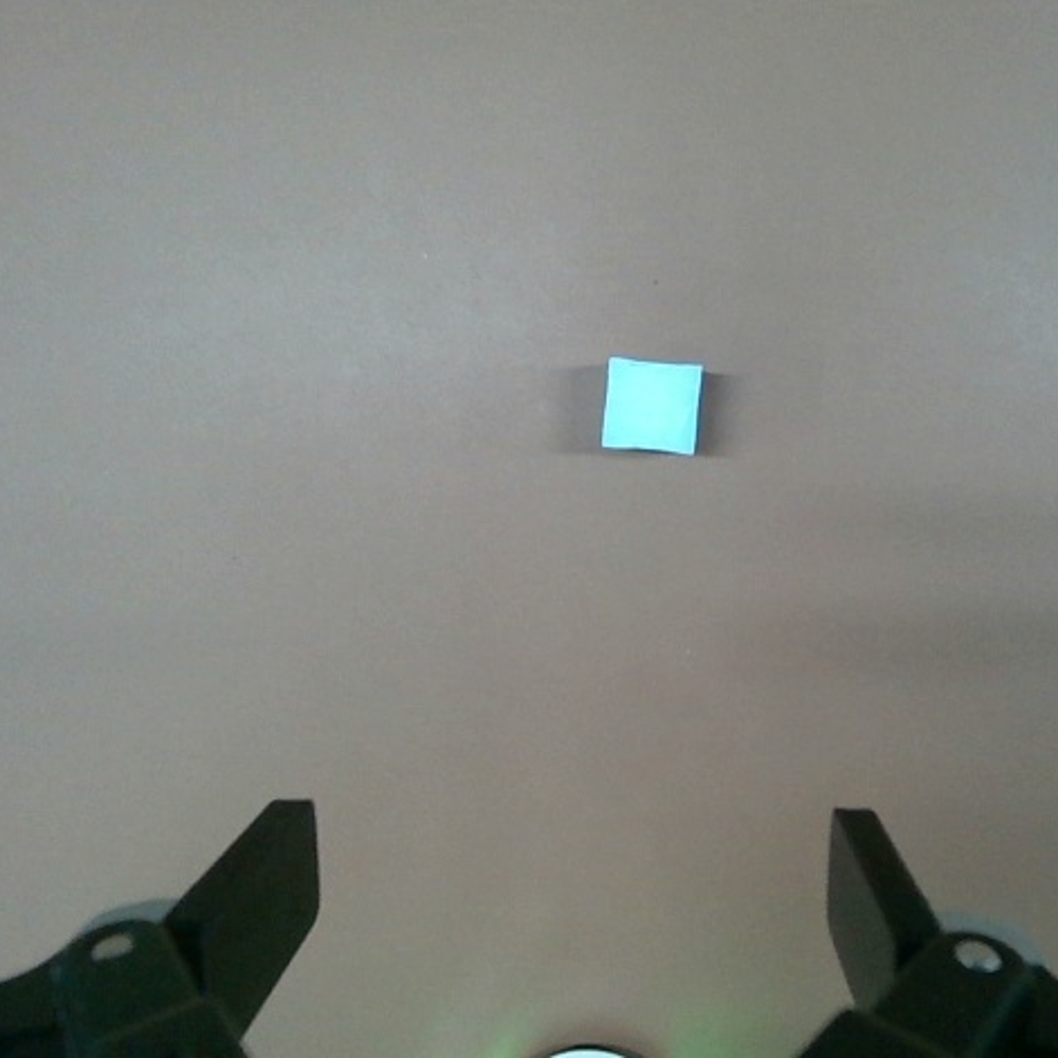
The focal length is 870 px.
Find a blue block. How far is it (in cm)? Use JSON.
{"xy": [654, 396], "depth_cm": 56.9}
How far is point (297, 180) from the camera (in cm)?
61.5
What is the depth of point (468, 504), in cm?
64.1
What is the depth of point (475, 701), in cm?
66.0
